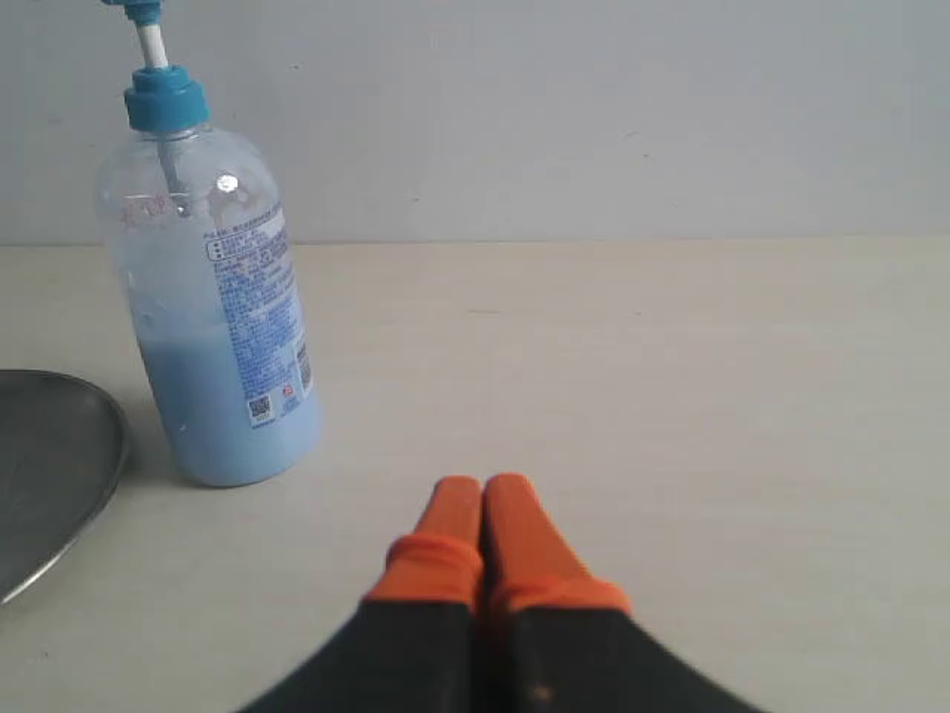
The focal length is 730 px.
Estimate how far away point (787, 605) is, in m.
0.333
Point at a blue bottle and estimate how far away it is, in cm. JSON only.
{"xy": [223, 327], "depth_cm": 36.9}
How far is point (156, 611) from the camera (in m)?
0.345
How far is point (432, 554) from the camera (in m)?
0.090
